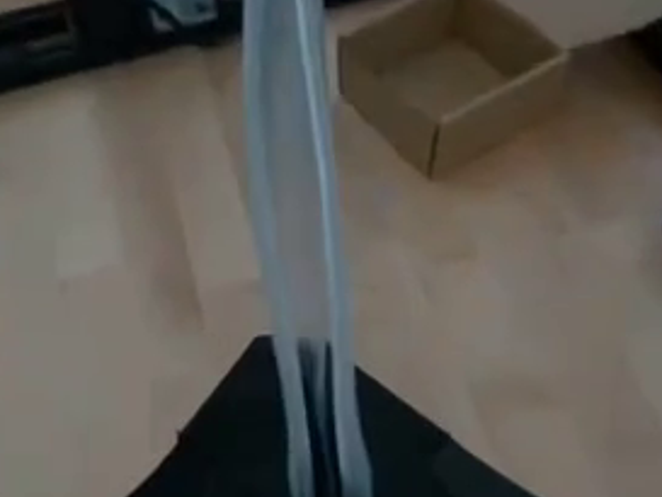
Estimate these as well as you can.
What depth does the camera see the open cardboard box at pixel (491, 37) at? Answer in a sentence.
In camera coordinates, the open cardboard box at pixel (491, 37) has a depth of 562 millimeters.
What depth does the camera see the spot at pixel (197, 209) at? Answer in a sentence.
In camera coordinates, the spot at pixel (197, 209) has a depth of 515 millimeters.
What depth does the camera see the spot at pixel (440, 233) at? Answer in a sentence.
In camera coordinates, the spot at pixel (440, 233) has a depth of 501 millimeters.
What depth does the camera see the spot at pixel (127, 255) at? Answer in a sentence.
In camera coordinates, the spot at pixel (127, 255) has a depth of 495 millimeters.
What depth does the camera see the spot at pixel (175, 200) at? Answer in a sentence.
In camera coordinates, the spot at pixel (175, 200) has a depth of 521 millimeters.
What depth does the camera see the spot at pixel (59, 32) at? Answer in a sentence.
In camera coordinates, the spot at pixel (59, 32) has a depth of 603 millimeters.
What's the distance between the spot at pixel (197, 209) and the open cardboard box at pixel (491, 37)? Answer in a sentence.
The estimated distance from the open cardboard box at pixel (491, 37) to the spot at pixel (197, 209) is 235 millimeters.
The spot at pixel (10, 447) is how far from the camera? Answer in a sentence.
The spot at pixel (10, 447) appears at a camera distance of 422 millimeters.
